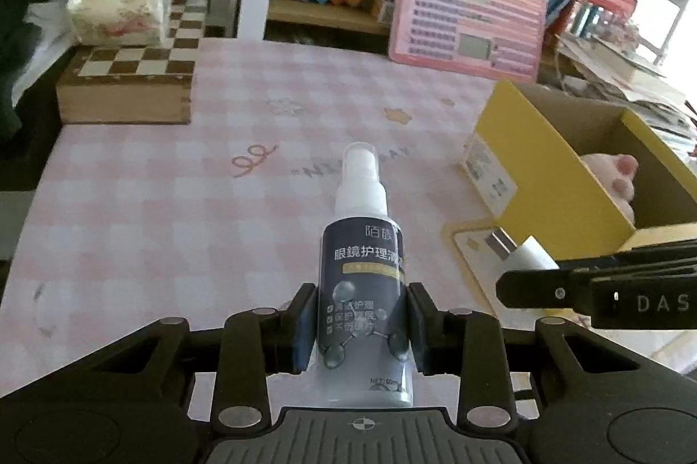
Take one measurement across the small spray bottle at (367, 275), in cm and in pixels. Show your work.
Actual size ≈ 2.9 cm
Edge pixels: (319, 278), (403, 273)
Size in pixels = √((403 − 319)² + (278 − 273)²) = 84 px
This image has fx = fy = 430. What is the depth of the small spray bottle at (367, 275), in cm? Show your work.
Distance from the camera = focal length × actual size ÷ size in pixels = 430 × 2.9 ÷ 84 = 14.8 cm
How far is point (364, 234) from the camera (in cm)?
14.8
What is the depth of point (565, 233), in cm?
32.8
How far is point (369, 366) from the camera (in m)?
0.118
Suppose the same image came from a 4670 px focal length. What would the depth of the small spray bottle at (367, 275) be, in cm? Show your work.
Distance from the camera = focal length × actual size ÷ size in pixels = 4670 × 2.9 ÷ 84 = 161.2 cm
